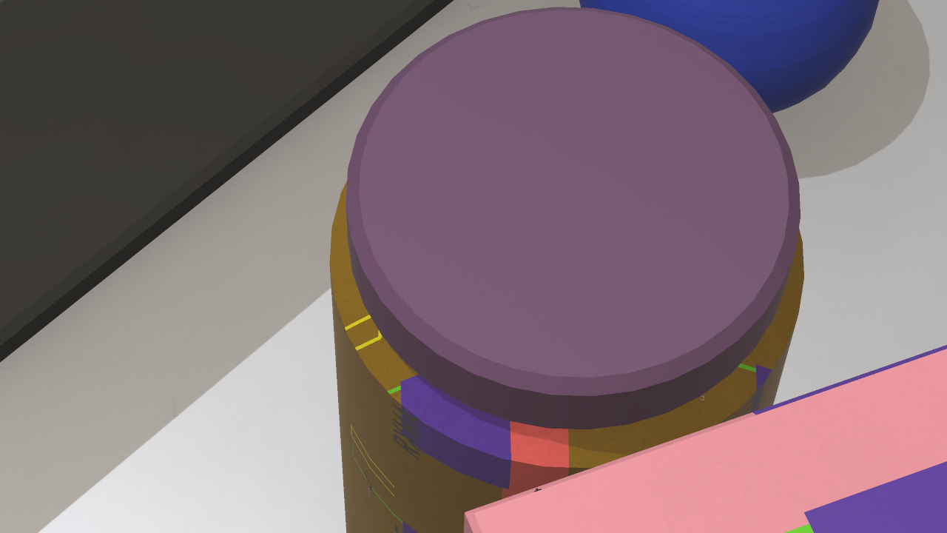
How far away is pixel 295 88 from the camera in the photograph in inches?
21.56

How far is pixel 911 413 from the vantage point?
0.929 ft

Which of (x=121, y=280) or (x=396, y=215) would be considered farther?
(x=121, y=280)

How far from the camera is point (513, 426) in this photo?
37.1cm

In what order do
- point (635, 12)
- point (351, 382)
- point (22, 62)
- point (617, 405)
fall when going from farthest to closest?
point (22, 62) → point (635, 12) → point (351, 382) → point (617, 405)

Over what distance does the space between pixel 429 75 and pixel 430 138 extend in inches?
0.46

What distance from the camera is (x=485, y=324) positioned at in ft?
1.183

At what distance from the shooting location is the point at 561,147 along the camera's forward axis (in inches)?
14.80

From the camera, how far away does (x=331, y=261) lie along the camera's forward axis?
0.388m

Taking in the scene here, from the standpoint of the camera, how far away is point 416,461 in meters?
0.389

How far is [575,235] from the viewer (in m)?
0.368

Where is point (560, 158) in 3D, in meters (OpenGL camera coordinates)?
(0.013, 0.016, -0.375)

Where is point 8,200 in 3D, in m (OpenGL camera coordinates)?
(-0.100, 0.014, -0.532)

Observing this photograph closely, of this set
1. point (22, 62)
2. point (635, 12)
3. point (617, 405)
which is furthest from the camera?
point (22, 62)

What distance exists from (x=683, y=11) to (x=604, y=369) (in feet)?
0.550

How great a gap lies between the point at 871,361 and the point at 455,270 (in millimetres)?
186

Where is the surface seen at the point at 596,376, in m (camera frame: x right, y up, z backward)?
(0.018, -0.016, -0.357)

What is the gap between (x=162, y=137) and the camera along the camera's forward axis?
1.774ft

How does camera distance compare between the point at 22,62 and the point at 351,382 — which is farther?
the point at 22,62

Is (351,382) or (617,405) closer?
(617,405)

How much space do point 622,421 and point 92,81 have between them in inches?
8.64

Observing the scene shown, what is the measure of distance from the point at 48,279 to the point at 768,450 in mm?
272
